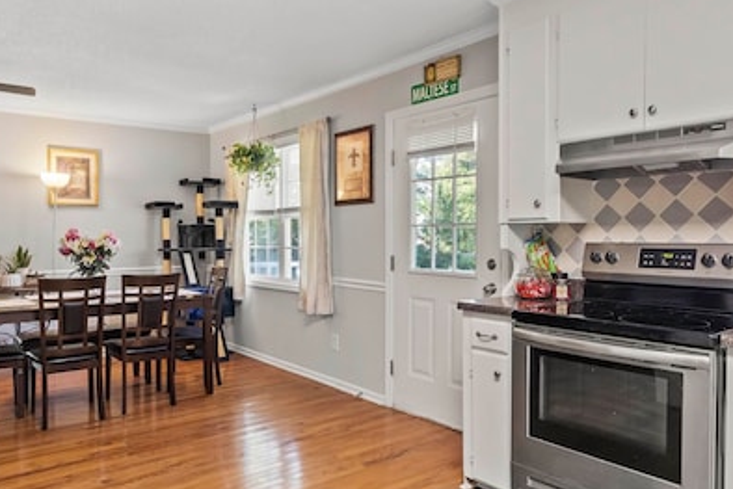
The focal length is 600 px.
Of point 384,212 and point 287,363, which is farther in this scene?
point 287,363

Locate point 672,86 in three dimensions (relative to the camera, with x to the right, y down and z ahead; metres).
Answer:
(1.17, -0.60, 2.40)

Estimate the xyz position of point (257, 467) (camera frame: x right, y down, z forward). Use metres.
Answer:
(-0.57, 1.16, 3.01)

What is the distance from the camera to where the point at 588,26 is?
2672 millimetres

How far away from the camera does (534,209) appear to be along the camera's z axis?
283 cm

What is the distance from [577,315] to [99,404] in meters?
3.01

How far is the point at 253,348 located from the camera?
570cm

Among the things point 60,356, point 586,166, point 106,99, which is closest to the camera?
point 586,166

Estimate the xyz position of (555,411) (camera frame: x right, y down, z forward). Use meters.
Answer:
(0.74, 0.67, 2.37)

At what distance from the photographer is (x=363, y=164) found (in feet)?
14.4

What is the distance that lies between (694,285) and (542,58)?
1195 millimetres

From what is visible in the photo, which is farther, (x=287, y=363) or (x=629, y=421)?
(x=287, y=363)

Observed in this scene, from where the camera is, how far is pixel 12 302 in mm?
3811

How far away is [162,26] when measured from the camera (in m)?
3.41

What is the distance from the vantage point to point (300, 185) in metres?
4.93

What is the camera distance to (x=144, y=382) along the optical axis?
472cm

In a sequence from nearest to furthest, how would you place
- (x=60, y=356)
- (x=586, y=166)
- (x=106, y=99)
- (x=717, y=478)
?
(x=717, y=478), (x=586, y=166), (x=60, y=356), (x=106, y=99)

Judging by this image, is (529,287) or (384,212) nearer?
(529,287)

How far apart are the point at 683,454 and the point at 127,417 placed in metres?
3.21

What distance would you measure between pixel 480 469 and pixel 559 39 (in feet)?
6.48

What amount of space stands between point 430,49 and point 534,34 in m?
1.06

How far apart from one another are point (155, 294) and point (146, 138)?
8.43ft

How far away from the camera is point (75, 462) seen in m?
3.03
